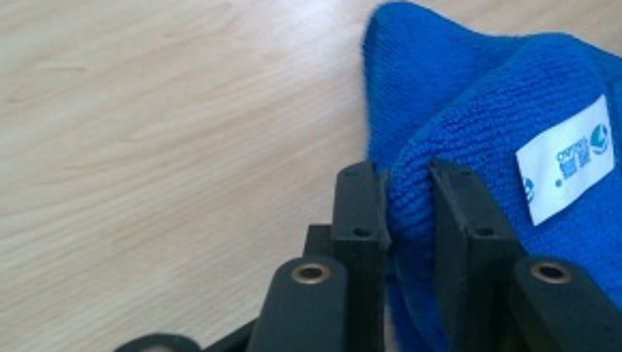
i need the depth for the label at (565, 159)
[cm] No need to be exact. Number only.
12
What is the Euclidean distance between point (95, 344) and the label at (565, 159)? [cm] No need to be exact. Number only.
15
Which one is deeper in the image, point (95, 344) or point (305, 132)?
point (305, 132)
